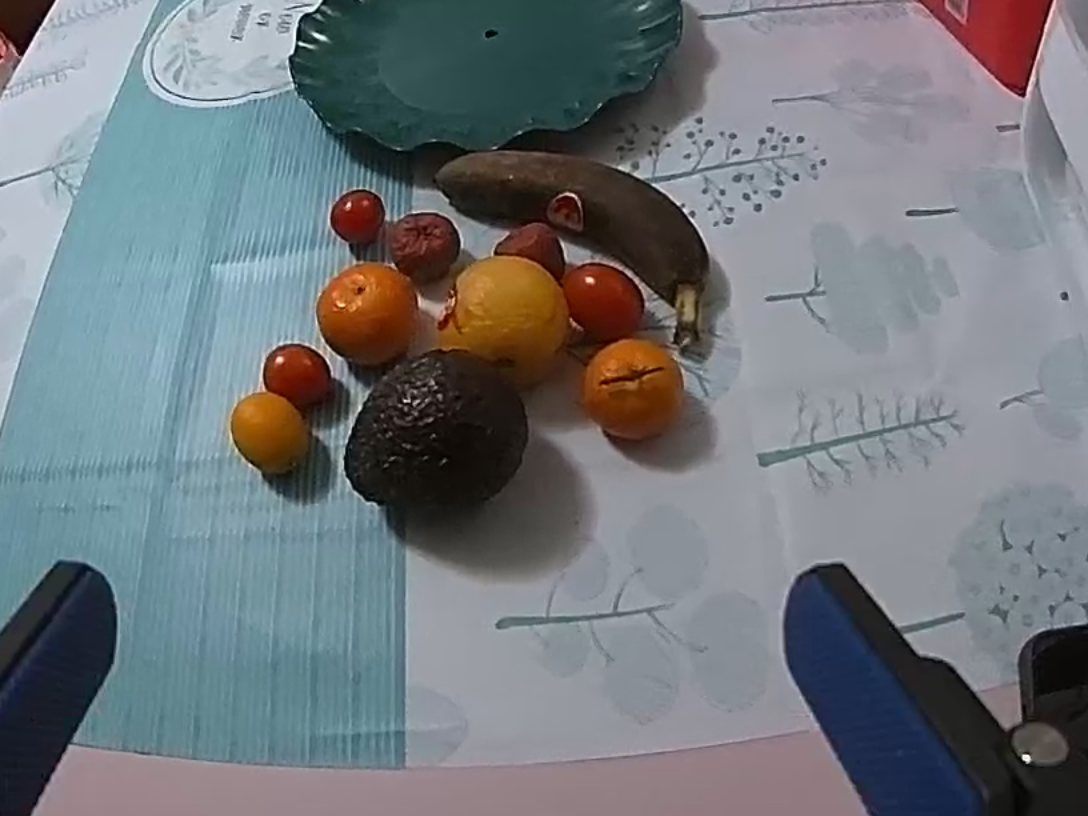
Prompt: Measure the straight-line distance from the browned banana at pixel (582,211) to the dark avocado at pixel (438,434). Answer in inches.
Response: 5.5 inches

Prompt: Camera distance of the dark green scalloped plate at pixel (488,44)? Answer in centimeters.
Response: 48.4 centimeters

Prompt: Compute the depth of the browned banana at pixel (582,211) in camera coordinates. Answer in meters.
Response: 0.369 meters

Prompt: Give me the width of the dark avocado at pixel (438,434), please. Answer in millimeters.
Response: 61 millimeters

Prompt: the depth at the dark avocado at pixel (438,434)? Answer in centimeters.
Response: 28.8 centimeters

